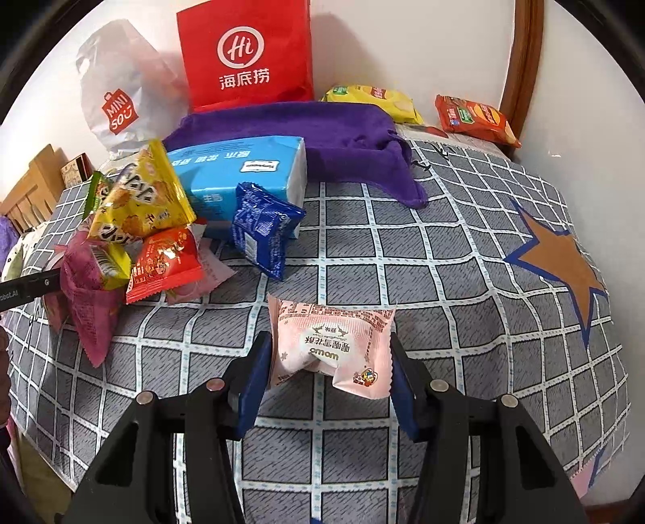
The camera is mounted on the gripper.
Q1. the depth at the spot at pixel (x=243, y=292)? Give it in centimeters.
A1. 17 centimeters

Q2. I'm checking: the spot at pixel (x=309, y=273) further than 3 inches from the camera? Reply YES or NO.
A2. YES

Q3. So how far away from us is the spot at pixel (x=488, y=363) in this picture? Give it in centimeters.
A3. 13 centimeters

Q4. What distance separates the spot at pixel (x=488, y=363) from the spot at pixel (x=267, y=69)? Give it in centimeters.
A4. 48 centimeters

